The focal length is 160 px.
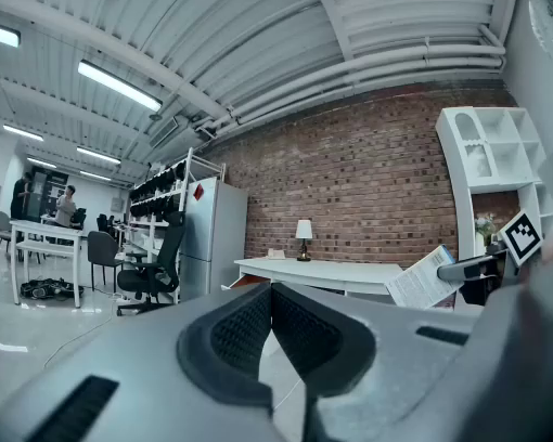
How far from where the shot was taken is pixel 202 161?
2.024 meters

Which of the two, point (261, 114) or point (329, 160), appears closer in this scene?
point (329, 160)

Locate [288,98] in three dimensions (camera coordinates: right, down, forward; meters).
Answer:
(0.160, -1.400, 1.569)

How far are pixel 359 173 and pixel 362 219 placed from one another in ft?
1.410

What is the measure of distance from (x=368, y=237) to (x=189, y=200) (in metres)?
1.880

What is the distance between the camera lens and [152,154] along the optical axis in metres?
3.226

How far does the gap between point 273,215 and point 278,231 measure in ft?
0.639

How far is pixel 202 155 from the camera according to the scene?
2.763 metres

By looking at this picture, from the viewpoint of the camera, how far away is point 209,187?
154.8 centimetres

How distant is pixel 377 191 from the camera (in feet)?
4.364

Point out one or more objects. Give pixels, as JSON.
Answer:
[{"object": "box", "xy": [420, 280]}]

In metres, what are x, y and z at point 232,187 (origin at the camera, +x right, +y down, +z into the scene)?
(-0.486, -0.364, 1.741)

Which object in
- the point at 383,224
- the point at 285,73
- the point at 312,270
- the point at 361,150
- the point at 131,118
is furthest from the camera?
the point at 131,118

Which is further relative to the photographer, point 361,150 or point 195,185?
point 195,185

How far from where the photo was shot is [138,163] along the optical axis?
367.8 centimetres

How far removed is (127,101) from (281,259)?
3.292m

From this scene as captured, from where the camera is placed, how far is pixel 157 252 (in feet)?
6.559

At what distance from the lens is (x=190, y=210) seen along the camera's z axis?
1.686 meters
